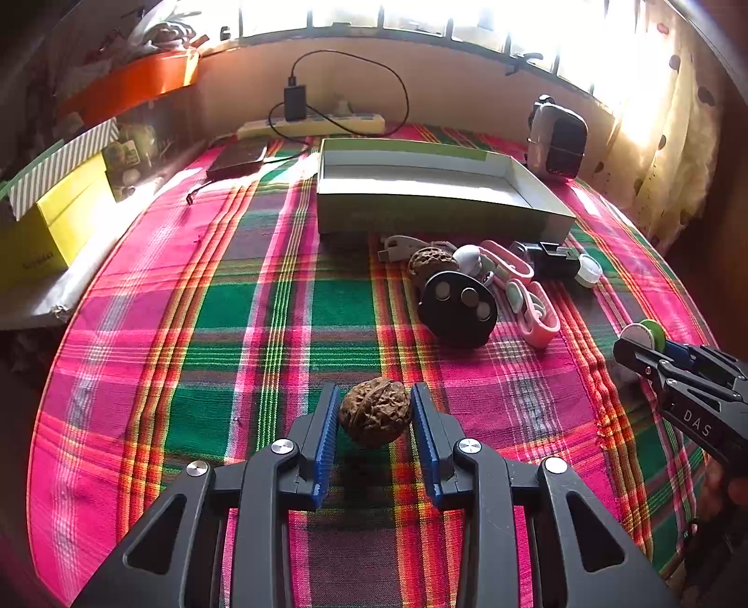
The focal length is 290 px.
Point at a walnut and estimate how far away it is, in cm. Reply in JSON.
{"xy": [375, 410], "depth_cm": 10.3}
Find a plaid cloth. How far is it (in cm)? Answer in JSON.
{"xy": [211, 330], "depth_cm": 15.3}
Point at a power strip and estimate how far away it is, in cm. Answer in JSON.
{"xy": [364, 123], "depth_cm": 40.4}
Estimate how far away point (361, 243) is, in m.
0.210
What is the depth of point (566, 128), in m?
0.296
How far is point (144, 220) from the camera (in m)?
0.233
